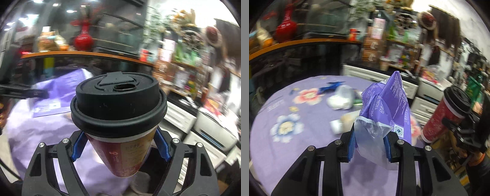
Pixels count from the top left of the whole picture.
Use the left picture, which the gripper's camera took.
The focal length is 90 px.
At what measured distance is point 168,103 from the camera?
690mm

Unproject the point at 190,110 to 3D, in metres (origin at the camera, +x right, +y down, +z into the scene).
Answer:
(0.512, 0.095, 0.533)

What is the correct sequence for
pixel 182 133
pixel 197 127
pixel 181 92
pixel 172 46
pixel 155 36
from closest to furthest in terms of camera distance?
pixel 197 127
pixel 182 133
pixel 181 92
pixel 172 46
pixel 155 36

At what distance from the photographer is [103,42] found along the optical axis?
0.98m

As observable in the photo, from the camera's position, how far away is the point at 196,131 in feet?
1.55

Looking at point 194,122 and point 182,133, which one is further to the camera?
point 182,133

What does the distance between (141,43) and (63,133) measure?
1.46 m

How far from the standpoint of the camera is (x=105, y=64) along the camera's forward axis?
2055mm

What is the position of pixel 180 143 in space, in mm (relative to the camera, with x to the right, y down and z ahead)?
(57, 44, 67)

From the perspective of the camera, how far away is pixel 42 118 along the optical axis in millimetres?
273

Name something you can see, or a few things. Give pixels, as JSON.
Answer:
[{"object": "wrapper", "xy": [49, 104]}]

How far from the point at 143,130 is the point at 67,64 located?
214.1cm

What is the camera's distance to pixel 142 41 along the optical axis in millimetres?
1209

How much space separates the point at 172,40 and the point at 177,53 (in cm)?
31.0

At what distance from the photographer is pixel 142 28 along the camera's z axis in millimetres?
1058

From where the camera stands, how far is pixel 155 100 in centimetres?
7.0

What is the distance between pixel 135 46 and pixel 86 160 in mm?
1488

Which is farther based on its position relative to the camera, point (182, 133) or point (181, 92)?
point (181, 92)
